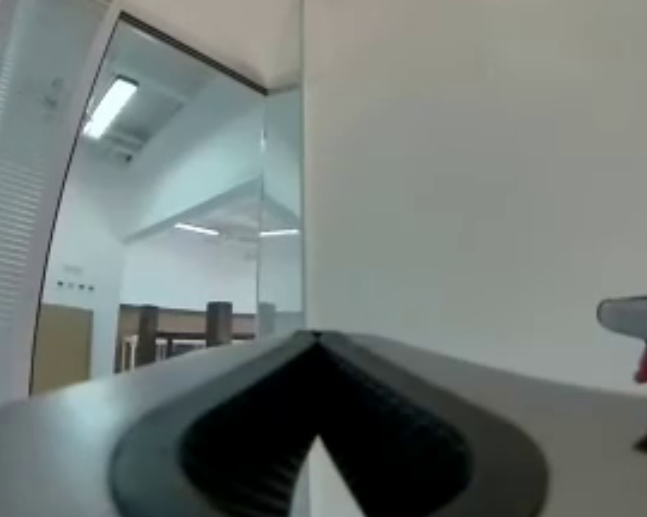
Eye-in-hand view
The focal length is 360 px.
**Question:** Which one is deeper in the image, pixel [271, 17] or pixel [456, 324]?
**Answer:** That would be pixel [271, 17].

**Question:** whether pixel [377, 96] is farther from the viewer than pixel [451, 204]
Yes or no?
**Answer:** Yes

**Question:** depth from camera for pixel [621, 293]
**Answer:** Somewhere near 0.99 m.

